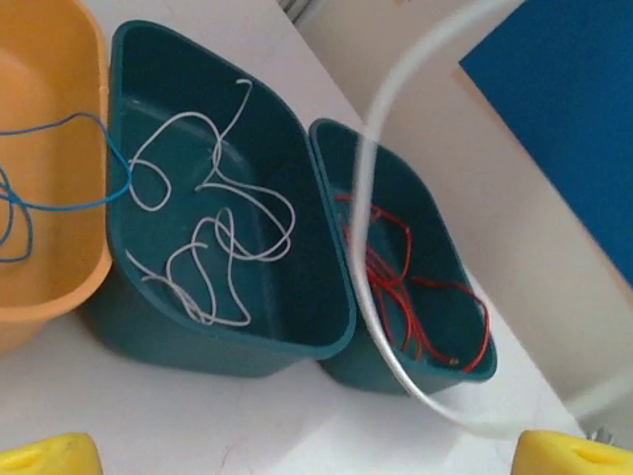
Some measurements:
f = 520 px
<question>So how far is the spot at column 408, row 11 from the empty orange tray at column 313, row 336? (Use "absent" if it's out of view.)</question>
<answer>absent</answer>
<question>I'm checking: the spot at column 462, row 7 further than 30 centimetres from the camera? Yes or no?</question>
<answer>yes</answer>
<question>How big is the depth gap between the spot at column 508, row 61 and the spot at column 255, row 98?</question>
<answer>around 23.4 centimetres</answer>
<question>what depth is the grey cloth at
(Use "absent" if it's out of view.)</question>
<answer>absent</answer>
<question>Locate an orange tray with one point. (Use "absent" if it's out of view.)</question>
<answer>column 73, row 296</answer>
